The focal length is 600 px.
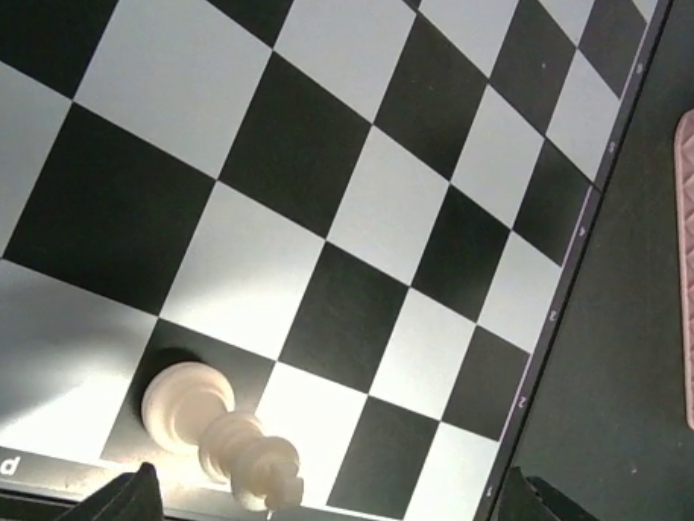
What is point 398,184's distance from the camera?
0.158 metres

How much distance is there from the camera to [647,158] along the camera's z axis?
0.864 ft

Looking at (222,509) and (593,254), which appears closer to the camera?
(222,509)

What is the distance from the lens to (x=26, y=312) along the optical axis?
0.352 feet

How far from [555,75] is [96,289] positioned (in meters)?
0.153

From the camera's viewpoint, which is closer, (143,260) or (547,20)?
(143,260)

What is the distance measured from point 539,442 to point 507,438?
4.8 cm

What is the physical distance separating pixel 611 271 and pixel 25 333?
22.7cm

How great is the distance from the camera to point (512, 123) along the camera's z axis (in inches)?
7.21

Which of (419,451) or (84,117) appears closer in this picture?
(84,117)

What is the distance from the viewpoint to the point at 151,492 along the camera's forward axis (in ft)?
0.286

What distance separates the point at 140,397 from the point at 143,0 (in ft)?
0.258

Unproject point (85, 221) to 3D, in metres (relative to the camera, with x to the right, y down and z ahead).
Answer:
(-0.050, -0.007, 0.113)

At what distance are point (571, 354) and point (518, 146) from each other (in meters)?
0.102

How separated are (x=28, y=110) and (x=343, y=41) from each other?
72mm

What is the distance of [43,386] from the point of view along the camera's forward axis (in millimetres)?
110

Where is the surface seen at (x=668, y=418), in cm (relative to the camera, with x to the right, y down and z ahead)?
(16.6, 8.1, 30.5)

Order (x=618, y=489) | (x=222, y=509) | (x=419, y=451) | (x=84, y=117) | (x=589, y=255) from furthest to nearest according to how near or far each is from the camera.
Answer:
(x=618, y=489), (x=589, y=255), (x=419, y=451), (x=222, y=509), (x=84, y=117)

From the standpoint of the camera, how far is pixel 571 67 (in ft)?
0.649

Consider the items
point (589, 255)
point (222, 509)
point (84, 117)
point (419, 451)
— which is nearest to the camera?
point (84, 117)

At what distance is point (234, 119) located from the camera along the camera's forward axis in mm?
129

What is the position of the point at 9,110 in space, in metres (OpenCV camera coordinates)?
(-0.059, -0.026, 0.103)

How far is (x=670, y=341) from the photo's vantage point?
296 millimetres
